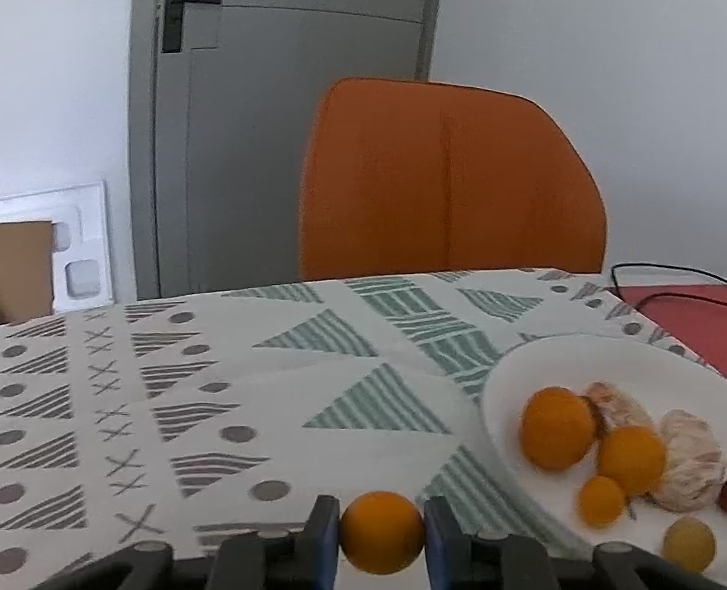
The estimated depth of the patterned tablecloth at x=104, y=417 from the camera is 11.4 inches.
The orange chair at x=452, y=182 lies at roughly 30.9 inches from the camera.
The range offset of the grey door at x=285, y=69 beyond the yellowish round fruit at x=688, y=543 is 51.8 inches.
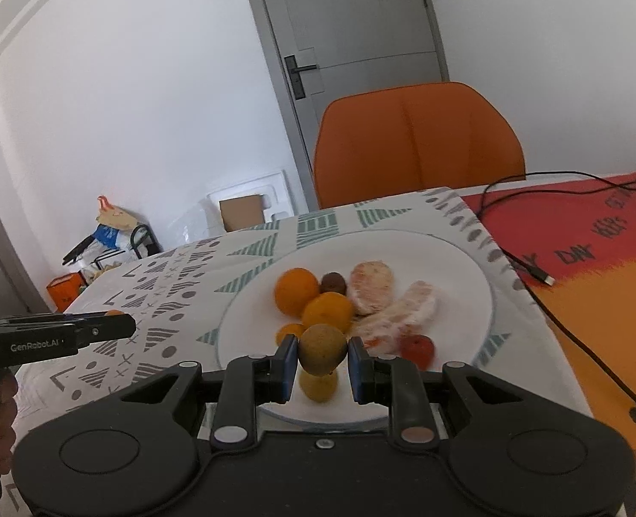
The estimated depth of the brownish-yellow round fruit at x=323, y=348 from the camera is 4.8 inches.
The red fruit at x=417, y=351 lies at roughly 7.6 inches from the camera.
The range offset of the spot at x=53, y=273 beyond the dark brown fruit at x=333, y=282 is 69.2 inches.
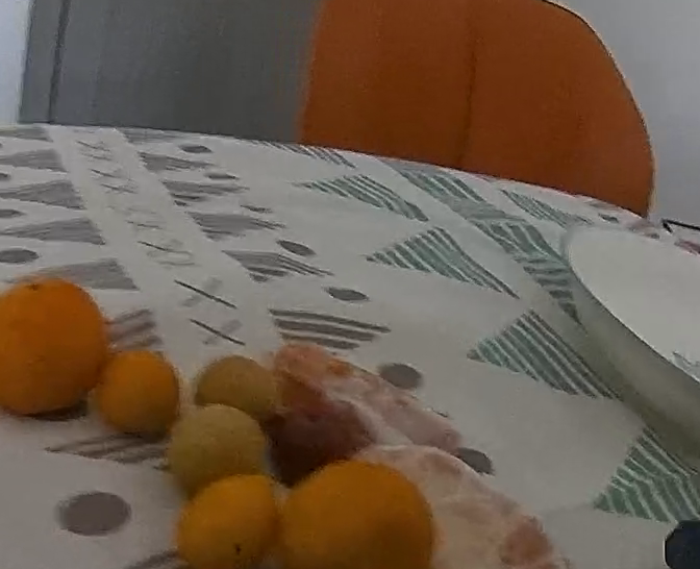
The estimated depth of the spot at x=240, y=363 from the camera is 8.9 inches.
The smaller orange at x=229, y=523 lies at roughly 6.8 inches from the camera.
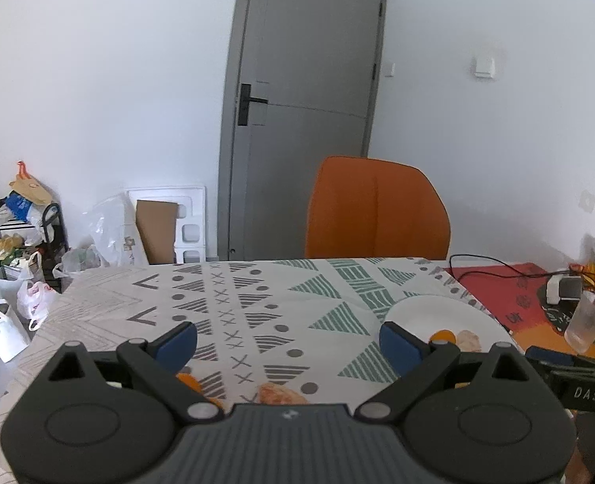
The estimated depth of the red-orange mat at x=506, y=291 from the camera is 20.9 inches.
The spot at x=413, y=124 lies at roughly 52.1 inches from the camera.
